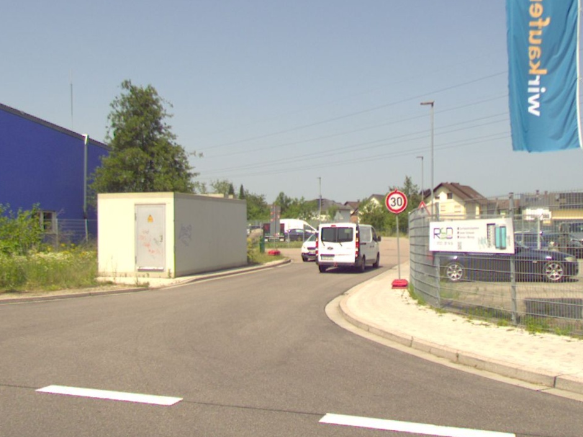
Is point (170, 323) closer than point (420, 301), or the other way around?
point (170, 323)

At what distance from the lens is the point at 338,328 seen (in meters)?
11.1

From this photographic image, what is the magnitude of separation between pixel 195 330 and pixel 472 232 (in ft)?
16.9

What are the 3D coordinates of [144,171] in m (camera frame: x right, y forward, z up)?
(-7.88, 33.34, 2.48)

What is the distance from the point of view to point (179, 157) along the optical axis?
3556 cm

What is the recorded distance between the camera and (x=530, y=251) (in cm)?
950

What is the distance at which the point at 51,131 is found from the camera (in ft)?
112

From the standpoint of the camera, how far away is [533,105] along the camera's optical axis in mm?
9072

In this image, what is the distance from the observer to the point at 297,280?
77.5ft

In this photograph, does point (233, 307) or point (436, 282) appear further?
point (233, 307)

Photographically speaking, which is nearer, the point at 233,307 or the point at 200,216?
the point at 233,307

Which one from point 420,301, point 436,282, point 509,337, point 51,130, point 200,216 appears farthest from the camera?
point 51,130

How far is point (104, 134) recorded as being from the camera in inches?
1327

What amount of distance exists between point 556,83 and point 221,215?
17.4 meters

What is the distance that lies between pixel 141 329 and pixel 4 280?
9184mm

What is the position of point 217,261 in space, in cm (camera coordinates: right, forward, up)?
(-292, 2462, -164)

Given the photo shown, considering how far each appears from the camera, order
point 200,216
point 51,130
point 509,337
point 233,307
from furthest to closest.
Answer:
1. point 51,130
2. point 200,216
3. point 233,307
4. point 509,337

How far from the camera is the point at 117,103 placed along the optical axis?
35228 mm

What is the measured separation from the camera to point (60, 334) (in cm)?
1037

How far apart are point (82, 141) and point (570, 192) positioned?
32.7 m

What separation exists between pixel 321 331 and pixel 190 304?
545cm

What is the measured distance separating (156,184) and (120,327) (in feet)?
76.7

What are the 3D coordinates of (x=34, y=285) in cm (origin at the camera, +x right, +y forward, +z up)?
(-752, 1820, -190)
